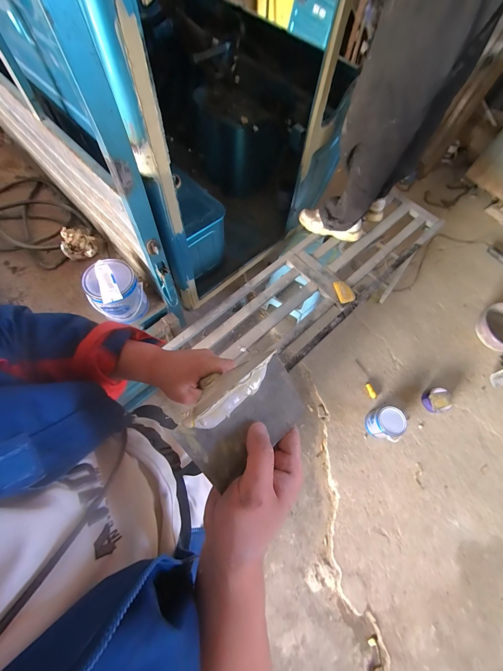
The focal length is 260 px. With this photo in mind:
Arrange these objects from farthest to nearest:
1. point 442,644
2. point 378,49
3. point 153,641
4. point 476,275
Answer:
point 476,275 > point 442,644 > point 378,49 > point 153,641

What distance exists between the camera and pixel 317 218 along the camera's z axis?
1.176 m

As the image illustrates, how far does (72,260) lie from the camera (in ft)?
3.349

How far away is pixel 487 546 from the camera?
1.341 metres

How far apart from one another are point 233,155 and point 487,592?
259.0 cm

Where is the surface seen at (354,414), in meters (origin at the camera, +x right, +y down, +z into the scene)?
(0.637, 0.491, 1.614)

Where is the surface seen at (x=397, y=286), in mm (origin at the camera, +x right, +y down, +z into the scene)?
(1141, -382, 2039)

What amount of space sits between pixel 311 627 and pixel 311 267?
5.424 ft

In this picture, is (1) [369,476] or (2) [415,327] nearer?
(1) [369,476]

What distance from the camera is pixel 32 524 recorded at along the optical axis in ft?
0.583

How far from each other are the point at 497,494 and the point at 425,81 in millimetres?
1986

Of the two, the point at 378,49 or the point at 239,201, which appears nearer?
the point at 378,49

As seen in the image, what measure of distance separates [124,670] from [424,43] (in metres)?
1.155

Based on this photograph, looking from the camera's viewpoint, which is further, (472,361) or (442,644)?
(472,361)

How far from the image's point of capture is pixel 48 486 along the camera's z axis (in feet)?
0.680

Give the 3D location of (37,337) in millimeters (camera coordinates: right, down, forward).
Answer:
(-291, 3, 355)

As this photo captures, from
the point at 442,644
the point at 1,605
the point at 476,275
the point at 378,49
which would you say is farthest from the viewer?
the point at 476,275

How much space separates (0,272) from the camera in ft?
3.269

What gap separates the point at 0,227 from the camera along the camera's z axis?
1.088 meters

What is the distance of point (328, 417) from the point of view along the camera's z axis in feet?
5.294

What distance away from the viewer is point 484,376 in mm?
1736

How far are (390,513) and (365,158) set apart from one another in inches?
66.97

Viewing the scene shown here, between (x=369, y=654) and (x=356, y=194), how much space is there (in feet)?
6.564
